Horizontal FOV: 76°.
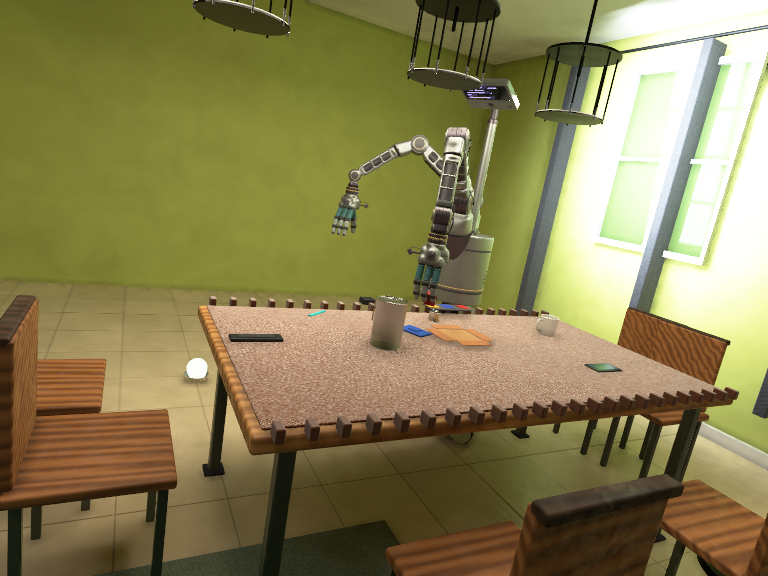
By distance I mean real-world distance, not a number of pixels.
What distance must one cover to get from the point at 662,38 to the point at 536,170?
1.59 metres

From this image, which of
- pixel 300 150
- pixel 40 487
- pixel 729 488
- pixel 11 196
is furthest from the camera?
pixel 300 150

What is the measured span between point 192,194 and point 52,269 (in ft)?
4.64

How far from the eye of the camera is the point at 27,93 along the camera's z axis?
13.438 feet

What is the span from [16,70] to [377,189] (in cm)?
344.4

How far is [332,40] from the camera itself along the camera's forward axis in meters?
5.07

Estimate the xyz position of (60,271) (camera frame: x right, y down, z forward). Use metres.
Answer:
(-2.979, -0.152, 4.534)

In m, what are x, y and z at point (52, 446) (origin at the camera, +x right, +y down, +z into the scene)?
(-1.015, 0.485, 1.508)

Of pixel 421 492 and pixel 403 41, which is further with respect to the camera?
pixel 403 41

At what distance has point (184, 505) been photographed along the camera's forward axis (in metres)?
2.00

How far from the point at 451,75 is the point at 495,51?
12.634 feet

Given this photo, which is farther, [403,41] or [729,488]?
[403,41]

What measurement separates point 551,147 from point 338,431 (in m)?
4.63

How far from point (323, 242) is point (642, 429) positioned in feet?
11.87

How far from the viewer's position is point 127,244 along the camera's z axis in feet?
15.48

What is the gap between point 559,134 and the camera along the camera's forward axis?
476.2 cm

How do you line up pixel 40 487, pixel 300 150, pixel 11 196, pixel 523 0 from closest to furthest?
pixel 40 487
pixel 523 0
pixel 11 196
pixel 300 150

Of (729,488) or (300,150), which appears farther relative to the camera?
(300,150)

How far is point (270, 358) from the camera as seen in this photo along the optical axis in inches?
64.74

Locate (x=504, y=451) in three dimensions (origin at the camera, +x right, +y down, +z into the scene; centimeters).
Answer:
(70.5, 95.7, 288.0)

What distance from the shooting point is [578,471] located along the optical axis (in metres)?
2.80

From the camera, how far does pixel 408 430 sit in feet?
4.51

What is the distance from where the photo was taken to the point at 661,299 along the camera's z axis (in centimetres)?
397.1
